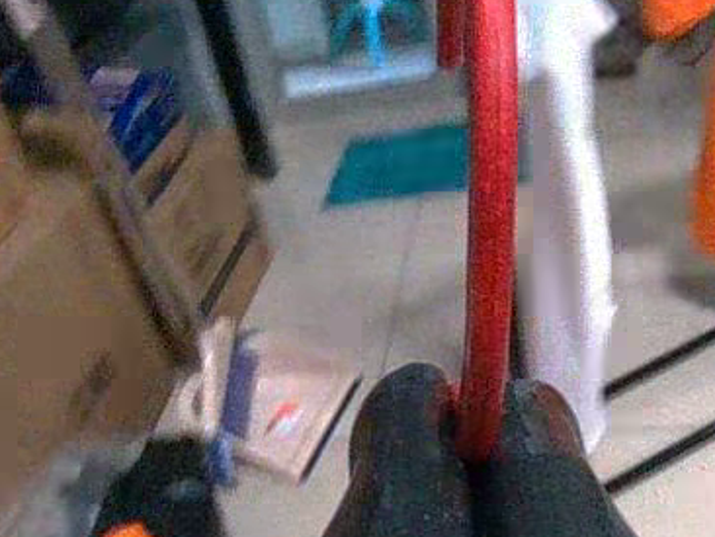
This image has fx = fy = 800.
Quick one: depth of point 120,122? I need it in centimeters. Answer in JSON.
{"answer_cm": 117.8}

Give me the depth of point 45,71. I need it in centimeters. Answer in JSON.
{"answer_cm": 96.5}

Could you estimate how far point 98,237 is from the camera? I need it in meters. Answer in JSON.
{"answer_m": 1.136}

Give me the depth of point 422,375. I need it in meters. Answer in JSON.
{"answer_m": 0.100}

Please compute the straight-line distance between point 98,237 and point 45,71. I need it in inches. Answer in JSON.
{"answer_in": 9.9}

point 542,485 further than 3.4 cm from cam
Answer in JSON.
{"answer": true}

